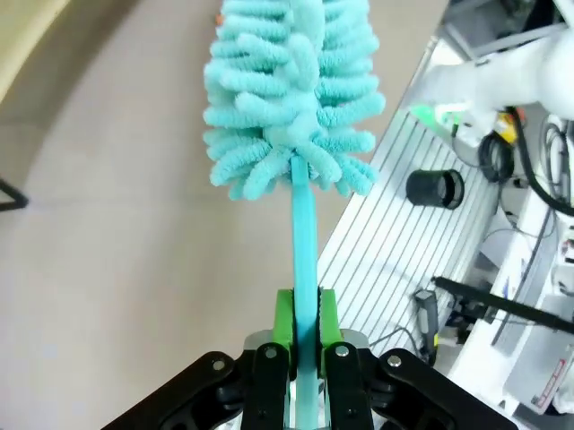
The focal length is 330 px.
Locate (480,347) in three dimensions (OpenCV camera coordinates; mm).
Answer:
(486, 322, 679)

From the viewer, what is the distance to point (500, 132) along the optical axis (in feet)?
2.227

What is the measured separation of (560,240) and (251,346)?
1.087 m

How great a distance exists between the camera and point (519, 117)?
49.7 cm

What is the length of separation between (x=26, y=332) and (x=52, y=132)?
0.271 meters

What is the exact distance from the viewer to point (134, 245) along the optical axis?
1.206 feet

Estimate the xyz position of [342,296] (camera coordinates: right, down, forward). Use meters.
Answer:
(0.110, 0.156, 0.641)

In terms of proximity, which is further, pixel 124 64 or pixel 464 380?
pixel 464 380

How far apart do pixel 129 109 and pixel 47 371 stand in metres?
0.381

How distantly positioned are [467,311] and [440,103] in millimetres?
501

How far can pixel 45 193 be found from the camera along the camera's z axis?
0.319 metres

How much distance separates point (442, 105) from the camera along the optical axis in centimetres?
62.0

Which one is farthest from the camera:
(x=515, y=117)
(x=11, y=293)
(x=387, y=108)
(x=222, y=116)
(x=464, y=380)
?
(x=464, y=380)

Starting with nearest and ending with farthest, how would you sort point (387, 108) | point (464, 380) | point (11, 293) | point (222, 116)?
point (222, 116) → point (11, 293) → point (387, 108) → point (464, 380)

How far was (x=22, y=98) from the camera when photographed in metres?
0.290

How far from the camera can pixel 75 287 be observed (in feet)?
1.133

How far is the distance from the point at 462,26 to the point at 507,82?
1.603 metres

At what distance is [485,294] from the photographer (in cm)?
46.9

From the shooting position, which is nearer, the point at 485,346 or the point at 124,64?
the point at 124,64

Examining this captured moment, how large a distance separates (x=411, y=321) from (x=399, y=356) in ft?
2.281

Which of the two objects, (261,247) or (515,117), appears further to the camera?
(515,117)

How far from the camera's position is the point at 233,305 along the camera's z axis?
1.377ft

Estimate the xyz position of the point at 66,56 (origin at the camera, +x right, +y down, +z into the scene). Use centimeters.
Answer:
(-27.7, -20.4, 30.4)
